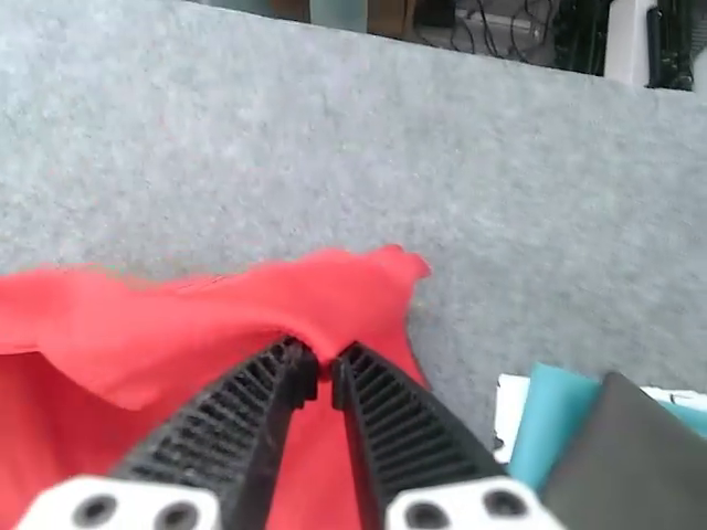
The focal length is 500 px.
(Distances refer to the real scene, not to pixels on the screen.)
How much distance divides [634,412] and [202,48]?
0.345 meters

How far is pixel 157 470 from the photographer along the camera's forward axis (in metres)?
0.082

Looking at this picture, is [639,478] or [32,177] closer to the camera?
[639,478]

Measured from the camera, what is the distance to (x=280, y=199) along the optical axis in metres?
0.326

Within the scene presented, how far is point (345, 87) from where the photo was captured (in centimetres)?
34.5

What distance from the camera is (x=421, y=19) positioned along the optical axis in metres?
1.214

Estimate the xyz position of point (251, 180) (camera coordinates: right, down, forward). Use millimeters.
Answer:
(-63, -52, 330)

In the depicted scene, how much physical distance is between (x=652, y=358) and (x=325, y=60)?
0.281 meters

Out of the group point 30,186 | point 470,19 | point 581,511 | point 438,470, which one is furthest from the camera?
point 470,19

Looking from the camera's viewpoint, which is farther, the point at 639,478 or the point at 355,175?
the point at 355,175

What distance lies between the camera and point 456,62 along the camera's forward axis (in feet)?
1.137

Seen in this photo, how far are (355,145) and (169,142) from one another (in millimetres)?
125

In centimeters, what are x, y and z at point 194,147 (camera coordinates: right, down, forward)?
(-10.2, -7.6, 33.7)

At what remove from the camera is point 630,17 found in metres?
1.030

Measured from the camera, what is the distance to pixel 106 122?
34.4cm

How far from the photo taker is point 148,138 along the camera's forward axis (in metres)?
0.340

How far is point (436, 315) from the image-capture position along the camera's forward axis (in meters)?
0.304

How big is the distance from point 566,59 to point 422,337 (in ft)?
3.510

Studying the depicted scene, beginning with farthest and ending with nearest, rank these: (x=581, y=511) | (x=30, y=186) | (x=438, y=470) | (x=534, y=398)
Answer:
(x=30, y=186) > (x=534, y=398) > (x=581, y=511) > (x=438, y=470)

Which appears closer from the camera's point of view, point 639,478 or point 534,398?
point 639,478

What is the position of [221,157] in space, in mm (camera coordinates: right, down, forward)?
(-84, -69, 335)

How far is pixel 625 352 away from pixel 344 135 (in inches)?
8.62

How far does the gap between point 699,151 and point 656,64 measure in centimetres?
77.4
